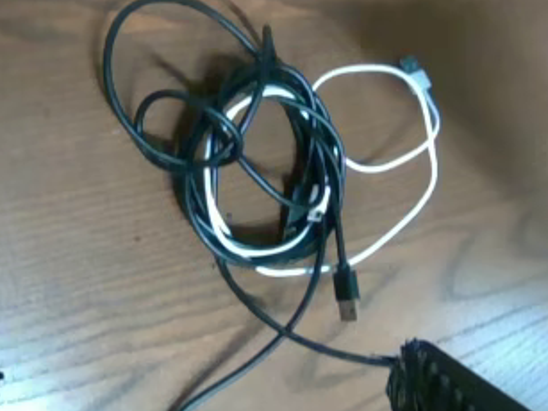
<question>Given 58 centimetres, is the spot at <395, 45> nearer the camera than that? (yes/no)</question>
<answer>yes</answer>
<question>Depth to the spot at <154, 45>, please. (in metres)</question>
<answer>The spot at <154, 45> sits about 0.317 metres away.</answer>
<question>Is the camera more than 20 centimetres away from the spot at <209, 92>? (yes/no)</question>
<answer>yes</answer>
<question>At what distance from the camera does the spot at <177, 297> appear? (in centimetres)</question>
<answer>32.5 centimetres from the camera.</answer>
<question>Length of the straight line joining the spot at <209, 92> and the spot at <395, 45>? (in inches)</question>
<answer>~6.4 inches</answer>
